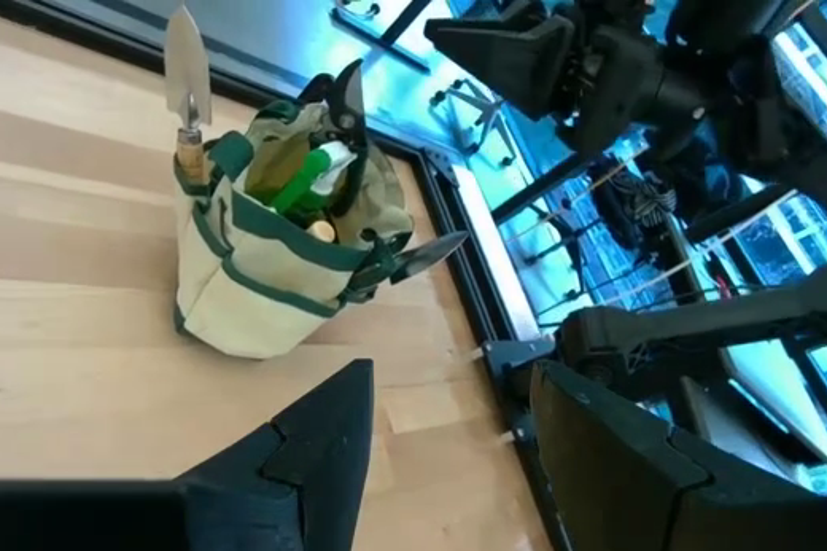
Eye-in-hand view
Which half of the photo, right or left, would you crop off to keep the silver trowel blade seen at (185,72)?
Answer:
Right.
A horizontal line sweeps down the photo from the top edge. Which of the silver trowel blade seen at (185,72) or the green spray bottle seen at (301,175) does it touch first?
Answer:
The silver trowel blade.
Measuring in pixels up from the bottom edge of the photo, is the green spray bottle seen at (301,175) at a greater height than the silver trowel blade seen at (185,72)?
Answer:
No.
